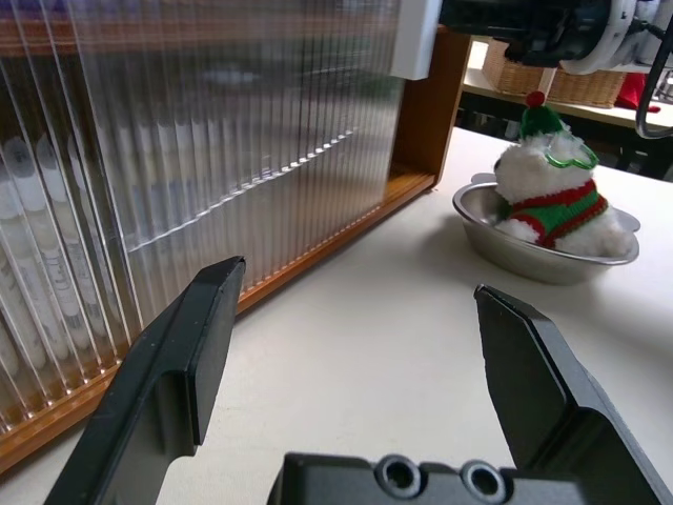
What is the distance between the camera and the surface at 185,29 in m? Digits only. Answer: 0.166
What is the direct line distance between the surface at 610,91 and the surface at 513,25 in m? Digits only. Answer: 0.756
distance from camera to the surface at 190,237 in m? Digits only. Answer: 0.211
